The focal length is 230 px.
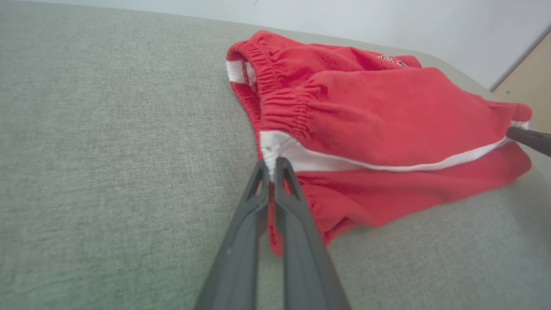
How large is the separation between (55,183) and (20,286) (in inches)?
2.01

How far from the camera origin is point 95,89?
164 mm

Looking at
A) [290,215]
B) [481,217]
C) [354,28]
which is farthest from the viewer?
[354,28]

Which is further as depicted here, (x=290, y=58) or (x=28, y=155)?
(x=290, y=58)

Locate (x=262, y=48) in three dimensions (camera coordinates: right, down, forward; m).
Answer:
(-0.010, -0.084, 0.184)

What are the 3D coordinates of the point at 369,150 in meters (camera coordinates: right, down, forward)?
(0.062, -0.003, 0.153)

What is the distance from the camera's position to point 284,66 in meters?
0.186

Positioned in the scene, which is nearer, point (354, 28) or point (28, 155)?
point (28, 155)

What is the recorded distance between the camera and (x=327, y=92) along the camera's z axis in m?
0.158

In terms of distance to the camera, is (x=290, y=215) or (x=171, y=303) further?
(x=171, y=303)

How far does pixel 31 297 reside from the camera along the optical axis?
0.087m

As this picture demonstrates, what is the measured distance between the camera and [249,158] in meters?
0.162

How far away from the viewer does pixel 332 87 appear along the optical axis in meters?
0.162

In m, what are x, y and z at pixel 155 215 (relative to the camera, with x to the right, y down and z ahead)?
(-0.065, 0.033, 0.122)

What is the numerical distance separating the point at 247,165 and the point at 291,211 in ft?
0.280

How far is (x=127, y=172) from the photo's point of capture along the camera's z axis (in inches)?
5.17

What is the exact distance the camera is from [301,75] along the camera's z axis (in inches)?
7.52

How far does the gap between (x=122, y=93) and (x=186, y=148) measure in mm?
72

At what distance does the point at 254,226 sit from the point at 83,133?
0.136 meters

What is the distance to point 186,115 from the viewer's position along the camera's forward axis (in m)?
0.170

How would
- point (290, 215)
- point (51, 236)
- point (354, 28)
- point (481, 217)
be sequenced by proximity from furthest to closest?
point (354, 28)
point (481, 217)
point (51, 236)
point (290, 215)

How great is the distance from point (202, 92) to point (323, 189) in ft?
0.413

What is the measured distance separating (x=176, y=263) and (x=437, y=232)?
0.616 feet
